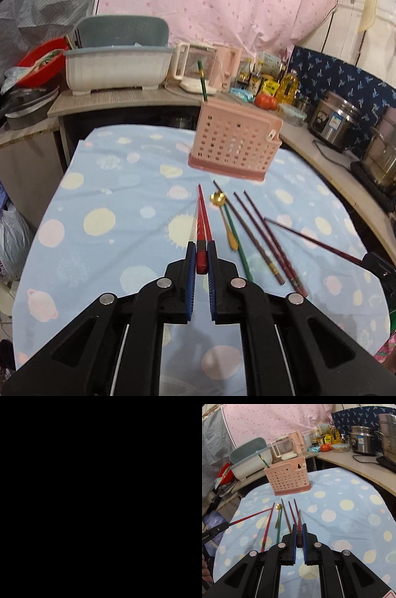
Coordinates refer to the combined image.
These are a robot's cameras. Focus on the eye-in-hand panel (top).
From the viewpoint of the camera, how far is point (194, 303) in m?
0.204

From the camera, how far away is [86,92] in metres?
0.499

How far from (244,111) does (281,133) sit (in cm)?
36.2

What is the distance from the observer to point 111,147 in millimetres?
395

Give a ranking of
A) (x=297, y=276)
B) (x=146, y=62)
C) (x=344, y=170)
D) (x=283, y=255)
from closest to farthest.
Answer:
1. (x=297, y=276)
2. (x=283, y=255)
3. (x=146, y=62)
4. (x=344, y=170)

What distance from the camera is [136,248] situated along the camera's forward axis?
0.241 metres

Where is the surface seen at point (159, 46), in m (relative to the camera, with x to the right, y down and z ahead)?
(-0.168, -0.639, 0.586)

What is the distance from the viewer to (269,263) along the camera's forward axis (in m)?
0.263

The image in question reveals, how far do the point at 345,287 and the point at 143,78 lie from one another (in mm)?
828

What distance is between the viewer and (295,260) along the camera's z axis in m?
0.278

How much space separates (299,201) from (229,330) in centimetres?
33.6

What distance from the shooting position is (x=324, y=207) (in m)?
0.413

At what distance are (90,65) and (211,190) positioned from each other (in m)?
0.561

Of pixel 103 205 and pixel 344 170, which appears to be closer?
pixel 103 205

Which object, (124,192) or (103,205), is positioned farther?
(124,192)

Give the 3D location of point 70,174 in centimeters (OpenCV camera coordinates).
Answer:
(-25.4, -4.7, 30.8)

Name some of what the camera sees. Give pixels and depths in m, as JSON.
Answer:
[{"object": "pink basket", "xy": [236, 146], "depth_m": 0.367}, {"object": "bench", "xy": [103, 244], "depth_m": 0.232}]

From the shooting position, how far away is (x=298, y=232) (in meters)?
0.328
